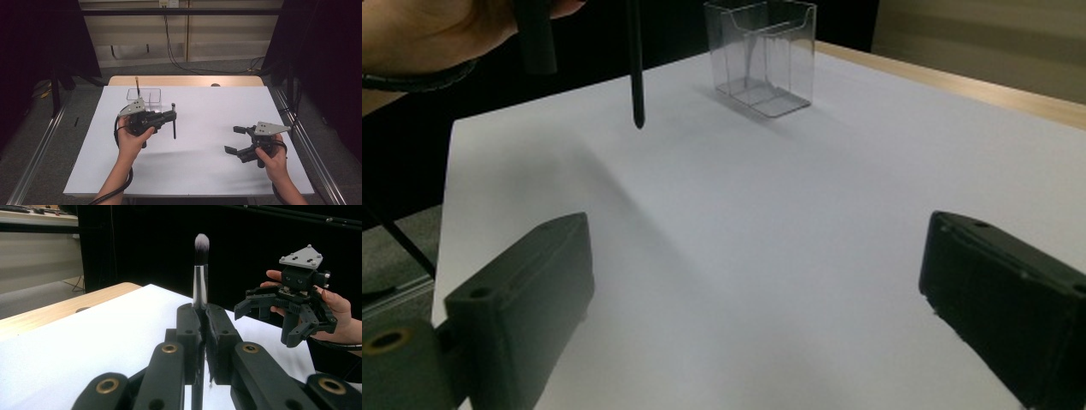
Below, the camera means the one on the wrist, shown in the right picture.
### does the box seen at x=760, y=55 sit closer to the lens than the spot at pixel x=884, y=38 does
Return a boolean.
true

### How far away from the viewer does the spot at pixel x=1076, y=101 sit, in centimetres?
115.0 cm or so.

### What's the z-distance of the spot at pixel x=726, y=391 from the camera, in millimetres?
Roughly 175 mm from the viewpoint.

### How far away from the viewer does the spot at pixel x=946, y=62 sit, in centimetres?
I'd say 139.0 cm.

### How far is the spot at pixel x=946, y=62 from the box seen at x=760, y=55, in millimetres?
Close to 1365 mm.

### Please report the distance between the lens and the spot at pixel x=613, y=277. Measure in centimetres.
It's roughly 24.3 cm from the lens.

